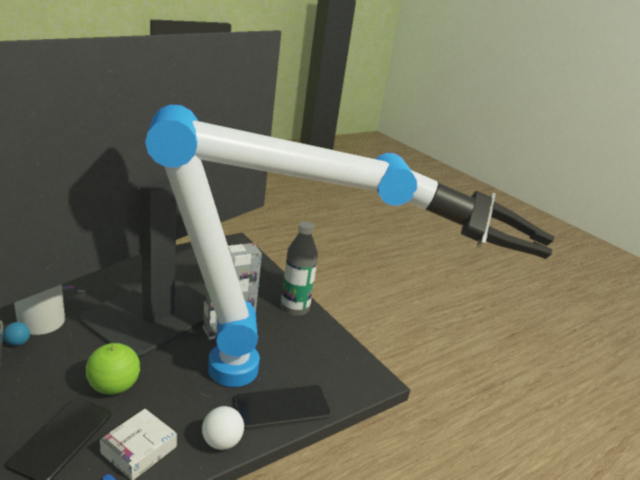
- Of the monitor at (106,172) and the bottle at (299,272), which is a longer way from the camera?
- the bottle
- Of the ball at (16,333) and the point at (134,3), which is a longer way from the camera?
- the point at (134,3)
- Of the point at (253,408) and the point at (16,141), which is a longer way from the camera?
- the point at (253,408)
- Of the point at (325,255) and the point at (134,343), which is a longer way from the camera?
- the point at (325,255)
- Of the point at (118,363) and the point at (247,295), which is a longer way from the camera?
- the point at (247,295)
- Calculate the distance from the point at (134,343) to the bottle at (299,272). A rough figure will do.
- approx. 329 millimeters
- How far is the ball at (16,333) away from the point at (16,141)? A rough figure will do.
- approx. 368 millimeters
